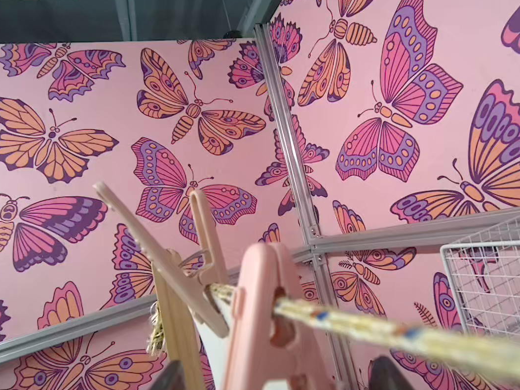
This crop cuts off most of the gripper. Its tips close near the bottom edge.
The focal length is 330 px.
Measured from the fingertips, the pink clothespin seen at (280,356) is 23 mm away.
